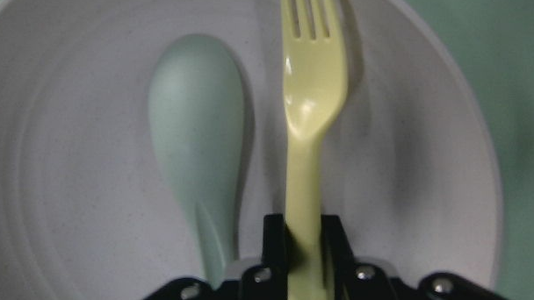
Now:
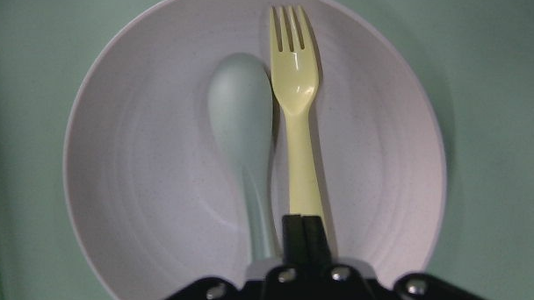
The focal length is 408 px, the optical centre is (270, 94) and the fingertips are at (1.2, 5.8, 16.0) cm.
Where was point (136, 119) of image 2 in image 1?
[46, 125]
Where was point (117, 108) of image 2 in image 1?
[16, 108]
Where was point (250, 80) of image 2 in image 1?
[210, 77]
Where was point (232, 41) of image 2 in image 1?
[186, 17]
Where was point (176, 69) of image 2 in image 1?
[104, 55]
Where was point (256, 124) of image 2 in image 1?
[217, 142]
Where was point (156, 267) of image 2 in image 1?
out of view
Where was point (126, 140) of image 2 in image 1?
[32, 154]
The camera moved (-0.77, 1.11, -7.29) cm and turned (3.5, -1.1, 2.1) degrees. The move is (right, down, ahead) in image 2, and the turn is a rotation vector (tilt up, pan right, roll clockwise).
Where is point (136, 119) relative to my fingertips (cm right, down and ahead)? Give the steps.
In image 1: (46, 125)
Lens distortion: small
Without the rotation = (46, 125) rotated by (-3.5, 1.1, -2.1) degrees = (56, 158)
Disparity in x = 56 − 136 = -80 px
Pixels from centre = 56 − 270 = -214 px
Depth = (focal length × move right − pixels from centre × move ahead) ÷ disparity = (408 × (-0.77) − (-214) × (-7.29)) ÷ (-80) = (-314.16 − 1560.06) ÷ (-80) = -1874.22 ÷ (-80) = 23.4 cm
Right of the camera = (x − centre x) × depth ÷ focal length = (136 − 270) × 23.4 ÷ 408 = -7.7 cm
Down from the camera = (y − centre y) × depth ÷ focal length = (119 − 94) × 23.4 ÷ 408 = 1.4 cm
From the fingertips = (right, down, depth) − fingertips = (-7.7, 1.4, 23.4) − (1.2, 5.8, 16.0) = (-8.9, -4.4, 7.4) cm
Between the fingers? no
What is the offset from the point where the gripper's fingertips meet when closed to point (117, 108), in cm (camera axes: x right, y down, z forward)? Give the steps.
In image 1: (16, 108)
Lens distortion: small
Without the rotation = (16, 108) rotated by (-3.5, 1.1, -2.1) degrees = (27, 142)
Disparity in x = 27 − 117 = -90 px
Pixels from centre = 27 − 270 = -243 px
Depth = (focal length × move right − pixels from centre × move ahead) ÷ disparity = (408 × (-0.77) − (-243) × (-7.29)) ÷ (-90) = (-314.16 − 1771.47) ÷ (-90) = -2085.63 ÷ (-90) = 23.2 cm
Right of the camera = (x − centre x) × depth ÷ focal length = (117 − 270) × 23.2 ÷ 408 = -8.7 cm
Down from the camera = (y − centre y) × depth ÷ focal length = (108 − 94) × 23.2 ÷ 408 = 0.8 cm
From the fingertips = (right, down, depth) − fingertips = (-8.7, 0.8, 23.2) − (1.2, 5.8, 16.0) = (-9.9, -5.0, 7.2) cm
Between the fingers? no
